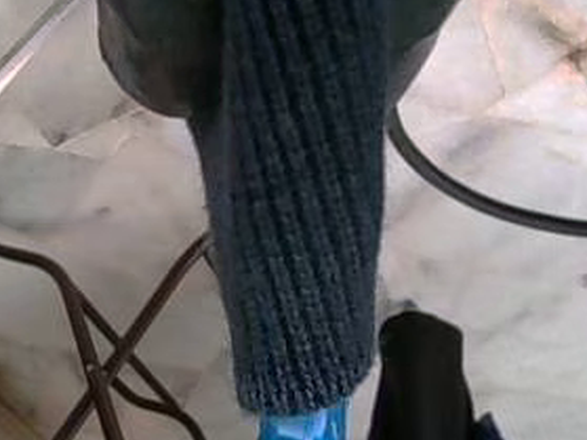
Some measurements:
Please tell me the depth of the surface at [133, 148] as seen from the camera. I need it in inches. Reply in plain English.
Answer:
In this image, the depth of the surface at [133, 148] is roughly 46.6 inches.
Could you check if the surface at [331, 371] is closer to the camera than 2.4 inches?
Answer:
nope
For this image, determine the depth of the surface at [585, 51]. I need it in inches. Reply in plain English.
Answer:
Measured from the camera, the surface at [585, 51] is 42.5 inches away.
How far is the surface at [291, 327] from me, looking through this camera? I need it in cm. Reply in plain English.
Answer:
The range from the camera to the surface at [291, 327] is 7.2 centimetres.
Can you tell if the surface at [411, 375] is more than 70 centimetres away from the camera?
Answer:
yep
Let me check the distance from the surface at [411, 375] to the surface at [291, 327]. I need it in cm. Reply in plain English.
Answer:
A straight line from the surface at [411, 375] to the surface at [291, 327] would be 80.5 centimetres long.
